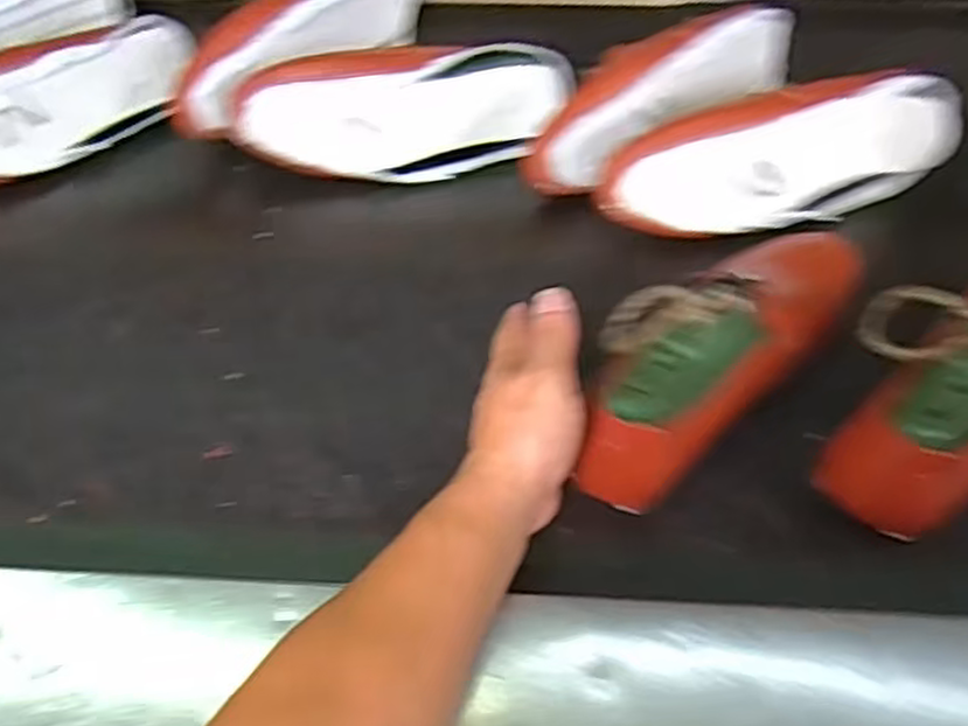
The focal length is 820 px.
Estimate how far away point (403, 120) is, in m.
0.651
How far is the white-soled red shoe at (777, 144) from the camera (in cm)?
63.1
